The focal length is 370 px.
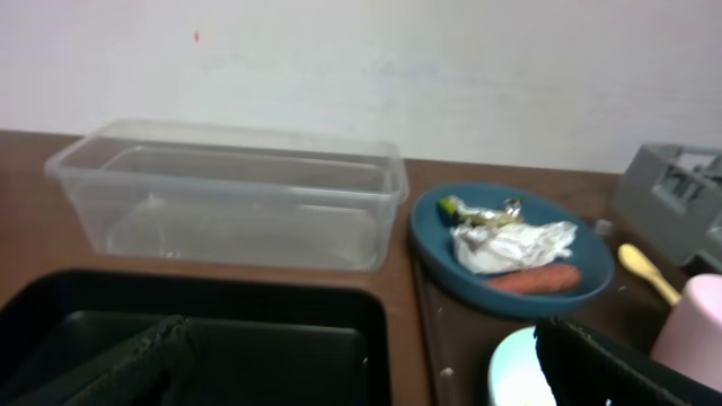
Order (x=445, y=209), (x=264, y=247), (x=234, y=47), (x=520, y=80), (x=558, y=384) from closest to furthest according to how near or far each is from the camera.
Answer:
1. (x=558, y=384)
2. (x=264, y=247)
3. (x=445, y=209)
4. (x=234, y=47)
5. (x=520, y=80)

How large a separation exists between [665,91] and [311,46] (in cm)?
57.5

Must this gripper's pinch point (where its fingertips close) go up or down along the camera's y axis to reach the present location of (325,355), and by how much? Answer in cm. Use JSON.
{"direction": "down", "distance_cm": 8.7}

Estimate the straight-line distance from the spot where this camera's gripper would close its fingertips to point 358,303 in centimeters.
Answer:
21.1

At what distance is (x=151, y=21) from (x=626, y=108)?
749 millimetres

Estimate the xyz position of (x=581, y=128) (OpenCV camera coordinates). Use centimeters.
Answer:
(37.0, -12.9, 62.0)

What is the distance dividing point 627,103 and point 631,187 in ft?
0.552

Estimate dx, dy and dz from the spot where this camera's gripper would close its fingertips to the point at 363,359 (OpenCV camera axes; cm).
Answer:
(0.1, 9.0, 19.6)

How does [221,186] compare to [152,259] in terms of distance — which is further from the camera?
[152,259]

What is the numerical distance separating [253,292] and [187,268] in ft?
0.338

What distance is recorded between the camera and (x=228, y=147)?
1.417 ft

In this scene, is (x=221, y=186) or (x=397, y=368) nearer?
(x=397, y=368)

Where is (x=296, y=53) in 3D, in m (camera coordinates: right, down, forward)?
(-0.100, -0.221, 0.537)

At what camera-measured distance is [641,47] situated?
1.832 feet

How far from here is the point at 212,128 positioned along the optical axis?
0.424m

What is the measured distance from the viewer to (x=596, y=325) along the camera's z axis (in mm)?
347

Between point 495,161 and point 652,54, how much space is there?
0.281m

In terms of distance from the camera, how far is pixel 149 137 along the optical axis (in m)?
0.425

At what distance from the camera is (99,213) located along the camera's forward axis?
0.332 m

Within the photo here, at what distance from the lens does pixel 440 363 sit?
0.969 feet

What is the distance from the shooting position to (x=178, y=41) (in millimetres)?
521

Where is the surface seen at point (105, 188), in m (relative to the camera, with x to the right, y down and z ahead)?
(-0.224, -0.013, 0.314)

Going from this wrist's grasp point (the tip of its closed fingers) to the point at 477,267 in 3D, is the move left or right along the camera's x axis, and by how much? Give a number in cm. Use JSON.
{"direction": "right", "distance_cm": 11.7}

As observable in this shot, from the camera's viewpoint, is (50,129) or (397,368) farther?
(50,129)

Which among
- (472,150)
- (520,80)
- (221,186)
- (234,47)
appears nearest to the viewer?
(221,186)

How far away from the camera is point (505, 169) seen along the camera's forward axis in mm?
640

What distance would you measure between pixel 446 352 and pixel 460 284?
0.192 ft
